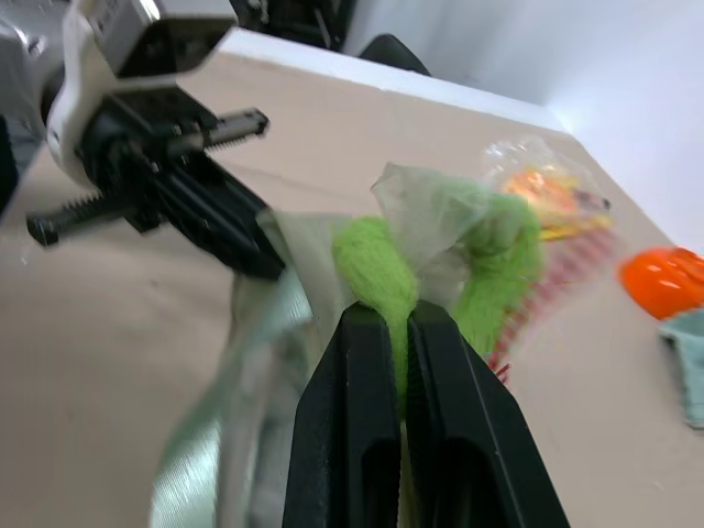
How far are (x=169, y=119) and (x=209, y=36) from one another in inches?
1.57

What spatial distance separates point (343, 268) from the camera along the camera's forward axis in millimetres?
94

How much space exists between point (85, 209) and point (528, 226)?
0.521 feet

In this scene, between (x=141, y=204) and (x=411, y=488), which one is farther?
(x=141, y=204)

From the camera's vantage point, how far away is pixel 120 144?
6.56 inches

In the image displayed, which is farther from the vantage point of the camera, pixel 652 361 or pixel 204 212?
pixel 652 361

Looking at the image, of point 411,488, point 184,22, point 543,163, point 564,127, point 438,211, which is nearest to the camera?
point 411,488

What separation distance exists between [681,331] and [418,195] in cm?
47.3

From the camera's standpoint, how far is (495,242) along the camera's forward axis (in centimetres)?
10.8

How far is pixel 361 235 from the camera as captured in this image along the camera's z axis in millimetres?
93

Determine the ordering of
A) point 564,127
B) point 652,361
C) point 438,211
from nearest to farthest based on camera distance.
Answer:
point 438,211
point 652,361
point 564,127

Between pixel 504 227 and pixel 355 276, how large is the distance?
1.63 inches

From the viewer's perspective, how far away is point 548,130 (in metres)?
0.800

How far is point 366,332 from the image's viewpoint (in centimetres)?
7.7

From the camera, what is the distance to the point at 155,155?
168mm

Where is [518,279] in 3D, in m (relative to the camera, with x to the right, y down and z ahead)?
(0.045, 0.004, 0.113)

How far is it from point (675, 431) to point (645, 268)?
0.194m

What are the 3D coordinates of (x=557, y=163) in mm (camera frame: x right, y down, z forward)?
(274, -130, 563)

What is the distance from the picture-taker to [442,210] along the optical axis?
103mm

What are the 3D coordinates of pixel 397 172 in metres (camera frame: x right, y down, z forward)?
(0.014, -0.024, 0.115)

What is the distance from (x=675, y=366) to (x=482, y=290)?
42.2 cm

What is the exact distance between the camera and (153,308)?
0.288 m

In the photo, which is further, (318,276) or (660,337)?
(660,337)
